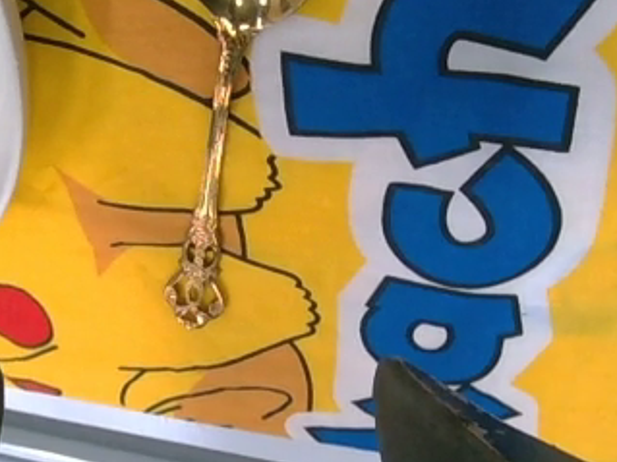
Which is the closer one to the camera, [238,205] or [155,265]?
[238,205]

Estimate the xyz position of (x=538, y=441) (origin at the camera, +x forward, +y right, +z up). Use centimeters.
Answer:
(10.2, 3.0, -2.7)

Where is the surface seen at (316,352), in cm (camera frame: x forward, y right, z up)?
(25.5, 0.2, -4.1)

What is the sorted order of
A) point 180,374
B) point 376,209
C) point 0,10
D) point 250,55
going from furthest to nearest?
point 180,374 → point 376,209 → point 250,55 → point 0,10

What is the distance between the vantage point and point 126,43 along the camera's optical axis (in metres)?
0.193

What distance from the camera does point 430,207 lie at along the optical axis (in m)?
0.205

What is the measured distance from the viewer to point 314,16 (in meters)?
0.178

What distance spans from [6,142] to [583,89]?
14.3 centimetres

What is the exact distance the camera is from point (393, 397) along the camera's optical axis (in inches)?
5.37

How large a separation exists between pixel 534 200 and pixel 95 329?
0.162 metres

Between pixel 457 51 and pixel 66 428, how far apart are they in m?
0.248

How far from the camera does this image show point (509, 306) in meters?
0.222

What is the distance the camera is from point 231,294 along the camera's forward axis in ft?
0.807

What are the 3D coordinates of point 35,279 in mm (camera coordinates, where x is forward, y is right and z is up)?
(265, -99, -17)

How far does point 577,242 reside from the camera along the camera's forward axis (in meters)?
0.202

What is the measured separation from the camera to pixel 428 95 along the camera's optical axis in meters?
0.185

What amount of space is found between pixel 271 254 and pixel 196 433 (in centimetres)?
11.5

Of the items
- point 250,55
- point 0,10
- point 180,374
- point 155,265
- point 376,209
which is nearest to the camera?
point 0,10

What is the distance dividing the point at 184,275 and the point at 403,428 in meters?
0.130

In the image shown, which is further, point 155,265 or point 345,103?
point 155,265

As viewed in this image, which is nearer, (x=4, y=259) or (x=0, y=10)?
(x=0, y=10)

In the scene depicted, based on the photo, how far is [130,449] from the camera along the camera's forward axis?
331 millimetres

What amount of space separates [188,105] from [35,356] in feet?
0.492
